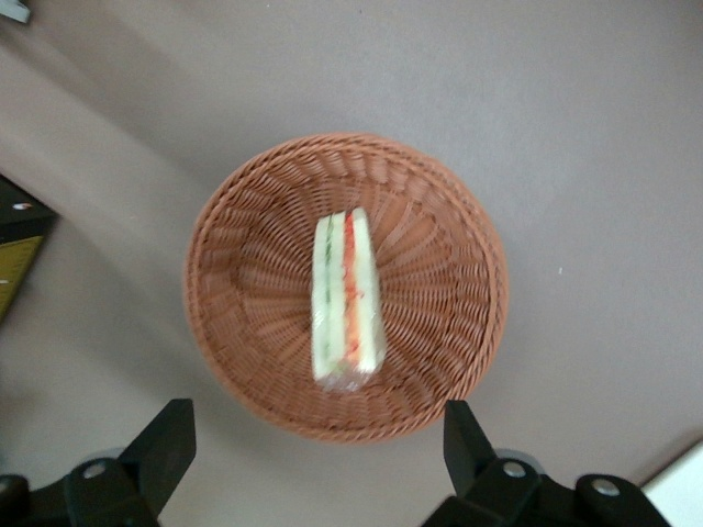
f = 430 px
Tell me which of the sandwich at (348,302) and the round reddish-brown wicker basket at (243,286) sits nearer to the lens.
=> The sandwich
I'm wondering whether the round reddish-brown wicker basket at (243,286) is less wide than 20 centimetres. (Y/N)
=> N
